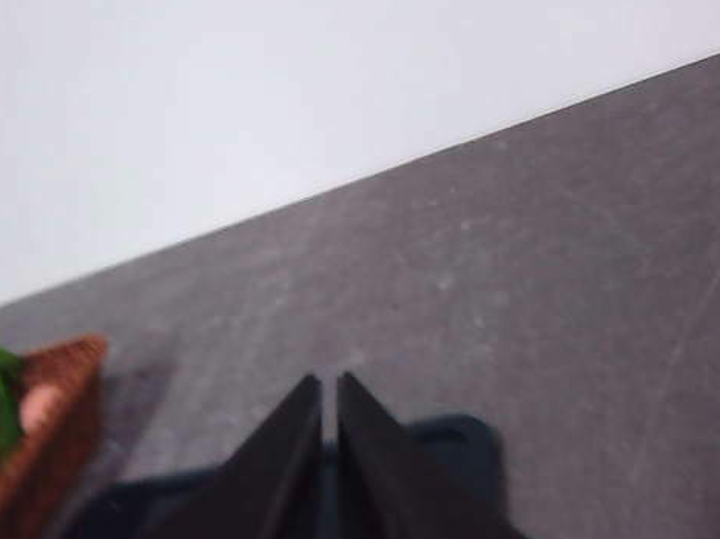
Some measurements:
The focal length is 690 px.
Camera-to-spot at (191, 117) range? About 29.9 in from the camera.
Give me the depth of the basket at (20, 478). That's 16.2 in.
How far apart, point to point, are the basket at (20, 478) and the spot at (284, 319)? ~8.6 in
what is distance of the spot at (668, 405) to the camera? Around 13.0 in.
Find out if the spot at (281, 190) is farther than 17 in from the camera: yes
